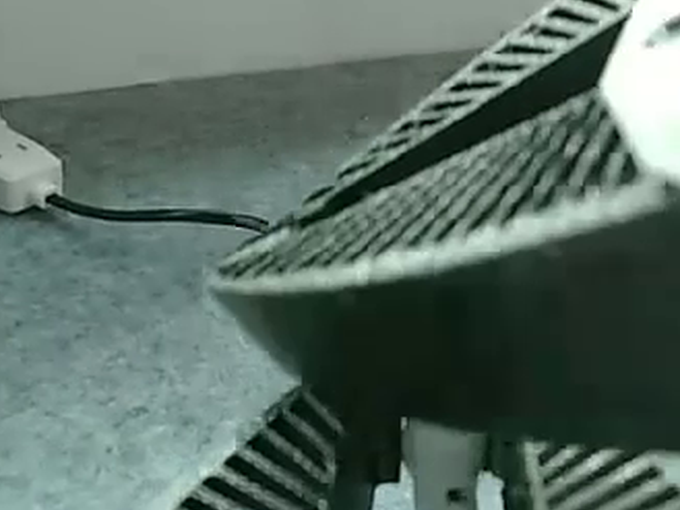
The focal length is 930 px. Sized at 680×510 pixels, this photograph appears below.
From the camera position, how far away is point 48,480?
0.315 m

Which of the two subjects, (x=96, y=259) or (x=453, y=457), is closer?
(x=453, y=457)

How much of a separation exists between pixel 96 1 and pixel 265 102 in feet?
0.465

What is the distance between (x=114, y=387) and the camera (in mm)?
361

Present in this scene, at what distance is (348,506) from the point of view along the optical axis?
0.343ft

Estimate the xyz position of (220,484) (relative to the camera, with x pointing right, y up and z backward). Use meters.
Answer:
(-0.012, -0.023, -0.099)

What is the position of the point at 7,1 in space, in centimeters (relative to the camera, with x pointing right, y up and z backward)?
(-16.5, 12.8, -49.4)

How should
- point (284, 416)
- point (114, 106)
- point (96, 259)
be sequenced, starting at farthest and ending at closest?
point (114, 106)
point (96, 259)
point (284, 416)

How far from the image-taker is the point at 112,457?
0.328 m

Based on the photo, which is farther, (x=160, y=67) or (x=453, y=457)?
(x=160, y=67)

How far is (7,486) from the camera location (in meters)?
0.311

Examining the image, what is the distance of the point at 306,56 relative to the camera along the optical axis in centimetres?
60.3

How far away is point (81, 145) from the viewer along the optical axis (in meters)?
0.551

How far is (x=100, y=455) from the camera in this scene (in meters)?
0.328

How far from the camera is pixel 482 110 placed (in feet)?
0.371

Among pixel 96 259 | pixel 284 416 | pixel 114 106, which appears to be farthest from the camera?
pixel 114 106

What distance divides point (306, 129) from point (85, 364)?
292 millimetres

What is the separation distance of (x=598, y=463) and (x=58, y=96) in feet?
1.741

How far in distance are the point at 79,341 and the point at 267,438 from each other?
29.6cm

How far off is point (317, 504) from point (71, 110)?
51.7 cm

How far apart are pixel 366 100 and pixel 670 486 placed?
1.937 ft

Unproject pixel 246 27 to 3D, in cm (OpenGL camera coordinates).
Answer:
(-5.6, 13.7, -57.1)
